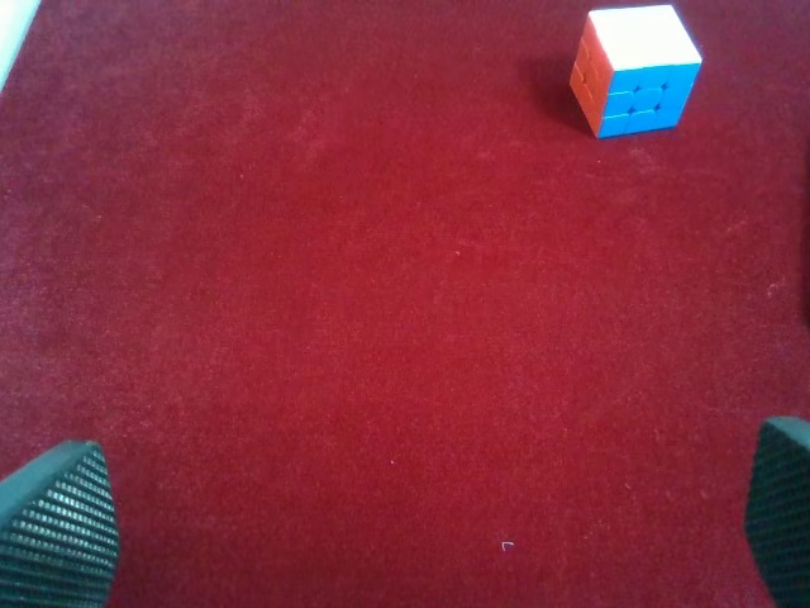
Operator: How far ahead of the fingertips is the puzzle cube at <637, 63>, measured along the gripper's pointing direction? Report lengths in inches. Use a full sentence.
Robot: Along the tool axis, the puzzle cube at <637, 63> sits beyond the tool tip by 14.8 inches.
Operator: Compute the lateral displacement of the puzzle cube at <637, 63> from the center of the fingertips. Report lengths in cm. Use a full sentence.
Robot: The lateral offset of the puzzle cube at <637, 63> from the gripper fingertips is 13.6 centimeters to the right.
